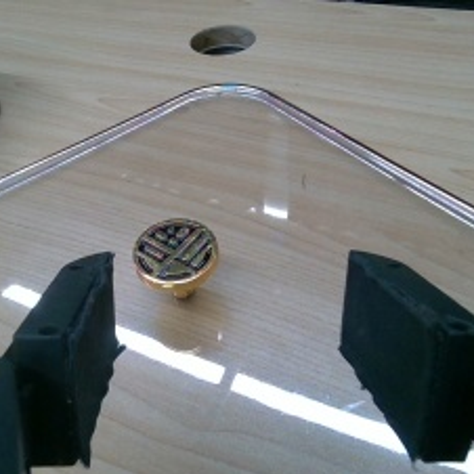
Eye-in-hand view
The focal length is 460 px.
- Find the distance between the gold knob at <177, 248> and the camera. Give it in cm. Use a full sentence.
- In this image, the depth of the gold knob at <177, 248> is roughly 17.4 cm.
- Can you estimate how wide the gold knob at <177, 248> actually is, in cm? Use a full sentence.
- A grasp on the gold knob at <177, 248> requires a jaw opening of about 3.1 cm.
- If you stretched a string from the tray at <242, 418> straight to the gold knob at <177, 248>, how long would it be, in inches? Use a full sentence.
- The direct distance between the tray at <242, 418> and the gold knob at <177, 248> works out to 2.6 in.
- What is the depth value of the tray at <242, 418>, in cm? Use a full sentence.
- The distance between the lens and the tray at <242, 418> is 15.8 cm.
